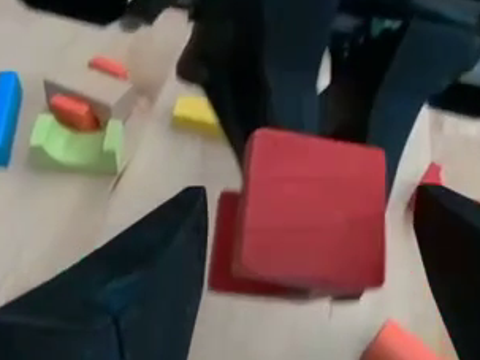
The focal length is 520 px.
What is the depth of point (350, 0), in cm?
15.4
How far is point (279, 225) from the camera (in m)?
0.101
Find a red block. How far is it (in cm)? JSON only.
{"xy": [312, 199], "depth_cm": 10.4}
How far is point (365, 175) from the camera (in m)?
0.109
